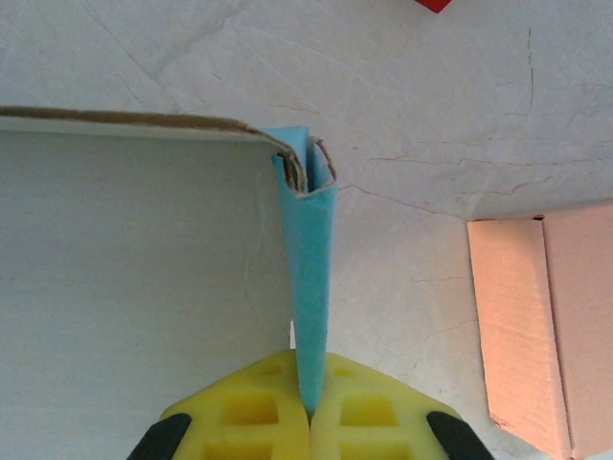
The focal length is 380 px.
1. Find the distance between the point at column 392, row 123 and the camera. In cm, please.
18.1 cm
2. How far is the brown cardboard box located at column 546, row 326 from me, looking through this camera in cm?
14.9 cm
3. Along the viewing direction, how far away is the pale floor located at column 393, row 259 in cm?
17.9 cm
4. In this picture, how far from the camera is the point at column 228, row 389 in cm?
7.2 cm
